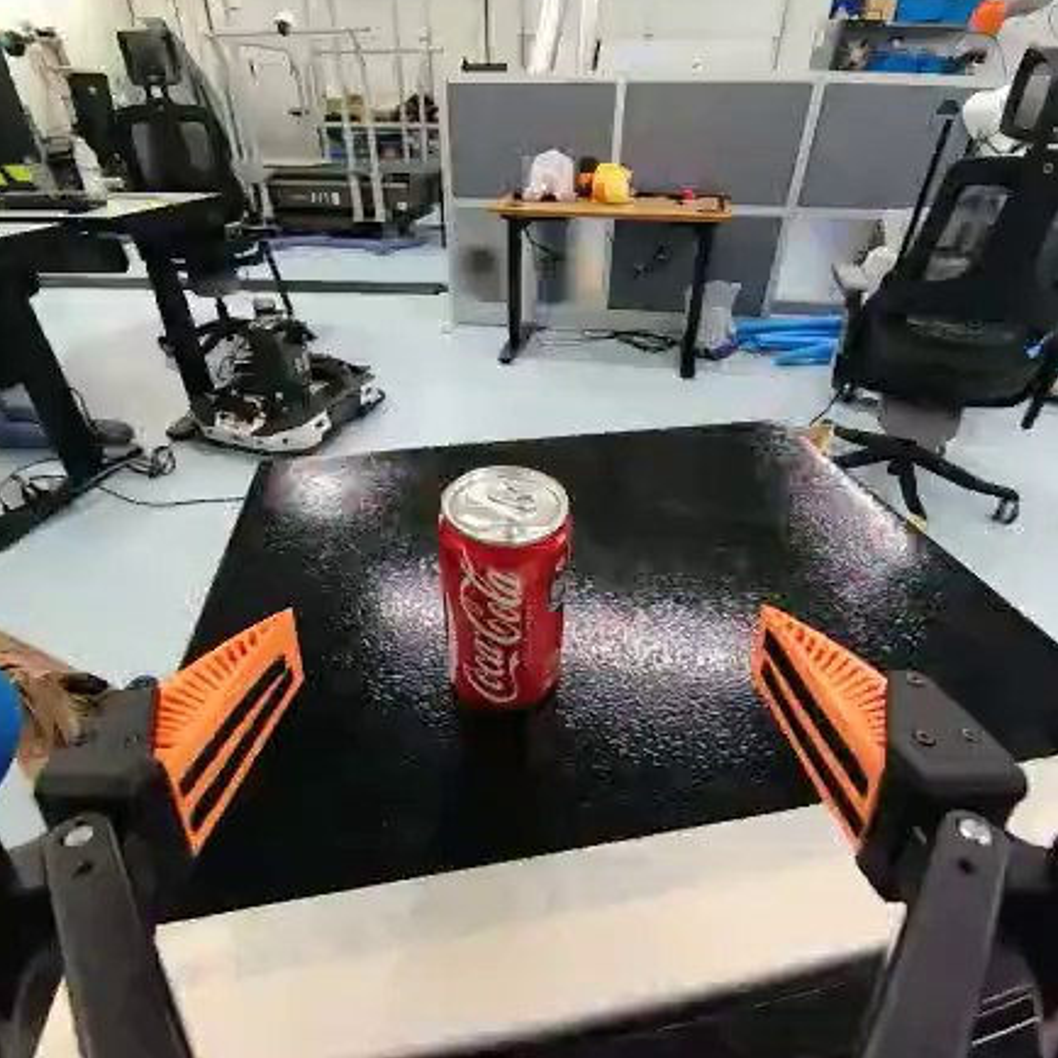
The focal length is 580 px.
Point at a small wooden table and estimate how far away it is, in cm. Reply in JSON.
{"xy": [613, 210], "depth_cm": 230.9}
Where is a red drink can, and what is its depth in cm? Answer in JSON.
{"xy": [503, 588], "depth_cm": 23.7}
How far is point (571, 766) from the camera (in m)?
0.26
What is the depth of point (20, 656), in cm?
98.2
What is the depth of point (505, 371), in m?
2.78
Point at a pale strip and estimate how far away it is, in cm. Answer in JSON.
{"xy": [522, 947], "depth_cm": 20.1}
